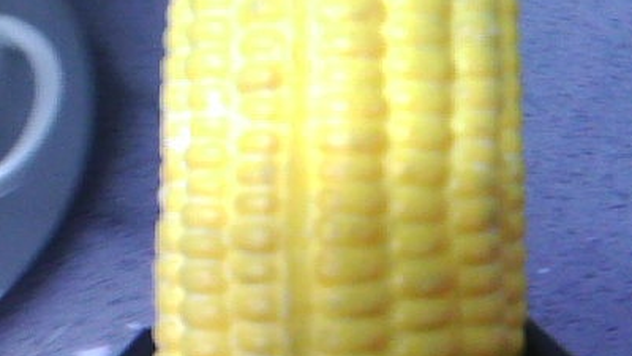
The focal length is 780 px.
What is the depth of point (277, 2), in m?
0.083
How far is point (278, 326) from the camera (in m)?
0.079
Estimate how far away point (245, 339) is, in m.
0.080
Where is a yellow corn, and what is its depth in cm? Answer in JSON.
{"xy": [338, 269], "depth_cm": 7.8}
